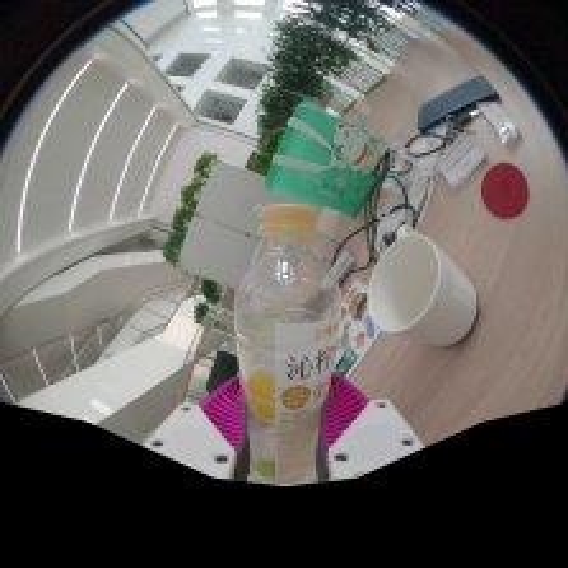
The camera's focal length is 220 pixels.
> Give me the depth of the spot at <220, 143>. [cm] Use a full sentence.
Measured from the camera, the spot at <220, 143> is 691.8 cm away.
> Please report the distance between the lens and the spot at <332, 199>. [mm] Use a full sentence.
The distance between the lens and the spot at <332, 199> is 525 mm.
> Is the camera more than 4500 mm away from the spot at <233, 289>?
no
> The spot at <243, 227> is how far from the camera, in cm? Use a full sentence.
The spot at <243, 227> has a depth from the camera of 281.8 cm.
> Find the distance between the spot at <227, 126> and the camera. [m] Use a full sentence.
The spot at <227, 126> is at a depth of 6.557 m.
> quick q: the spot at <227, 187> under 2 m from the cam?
no
